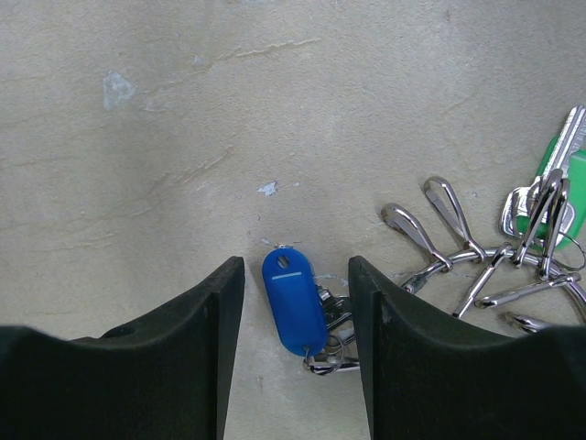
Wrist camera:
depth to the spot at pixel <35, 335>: 36 mm
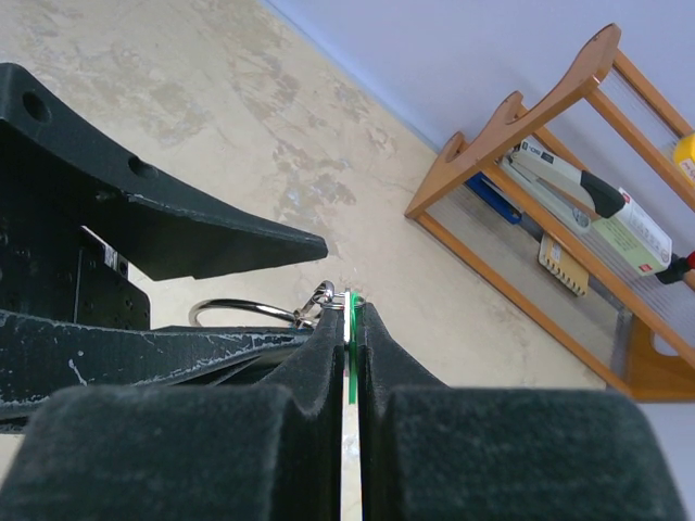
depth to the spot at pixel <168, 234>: 150 mm
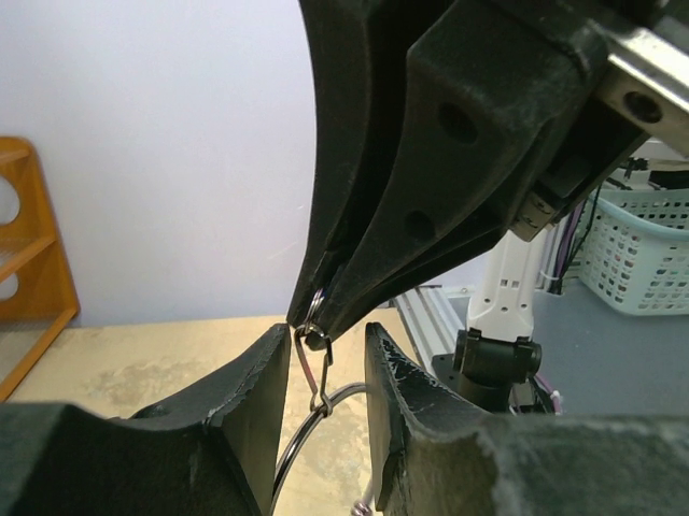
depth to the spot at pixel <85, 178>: 637 mm
